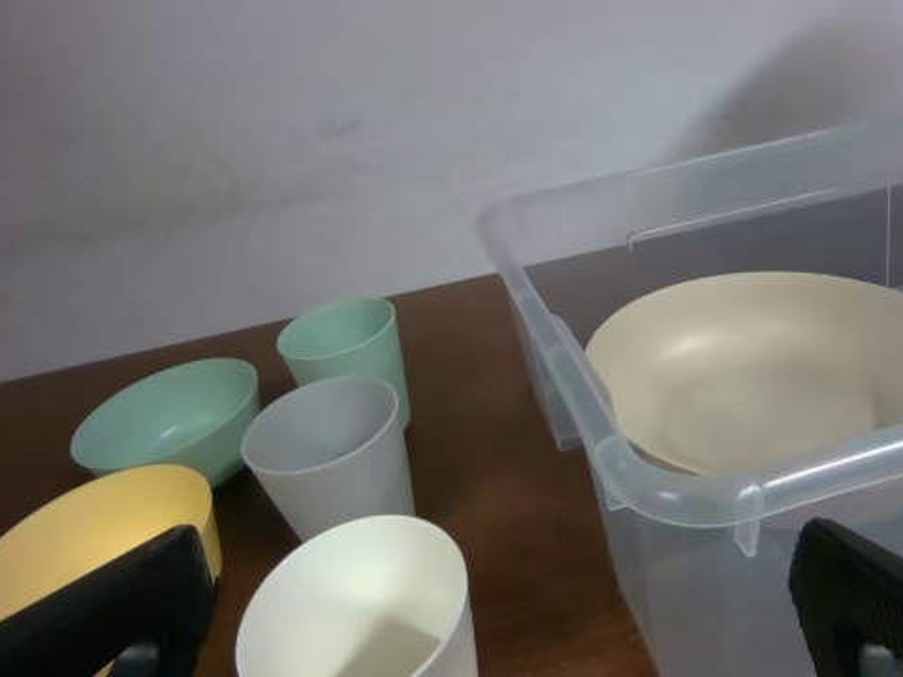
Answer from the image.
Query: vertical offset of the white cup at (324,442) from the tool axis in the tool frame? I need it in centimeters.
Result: down: 12.4cm
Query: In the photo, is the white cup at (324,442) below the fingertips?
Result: no
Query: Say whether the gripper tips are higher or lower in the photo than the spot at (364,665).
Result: higher
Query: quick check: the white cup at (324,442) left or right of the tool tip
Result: left
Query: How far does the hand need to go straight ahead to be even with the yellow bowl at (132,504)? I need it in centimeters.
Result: 19.3cm
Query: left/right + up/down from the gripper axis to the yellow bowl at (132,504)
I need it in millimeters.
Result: left: 211mm / down: 161mm
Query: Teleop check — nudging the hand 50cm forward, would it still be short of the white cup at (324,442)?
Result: no
